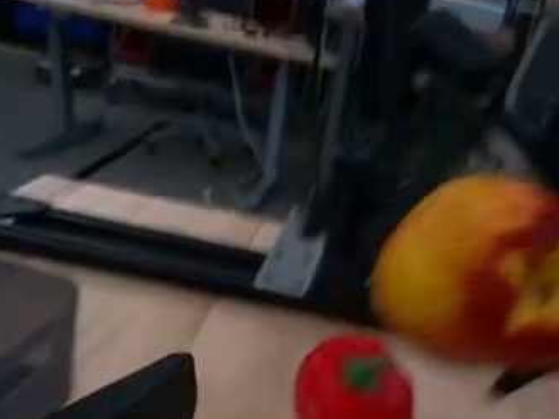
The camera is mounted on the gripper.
If a radar at the camera scanned the scene, which of the blurred orange-yellow fruit at pixel (493, 269) or the red bell pepper at pixel (355, 401) would give the shorter echo delay? Answer: The blurred orange-yellow fruit
If the image is split into two equal columns numbered 0 and 1 from the left, which holds the blurred orange-yellow fruit at pixel (493, 269), column 1 or column 0? Answer: Column 1
If the arm carries something sideways from the red bell pepper at pixel (355, 401) to the blurred orange-yellow fruit at pixel (493, 269), which direction does it move across the picture, left or right? Answer: Right
A rangefinder aimed at the red bell pepper at pixel (355, 401) accidentally measured the blurred orange-yellow fruit at pixel (493, 269) instead. Is the resulting reading for the red bell pepper at pixel (355, 401) too low or too high? Answer: Too low
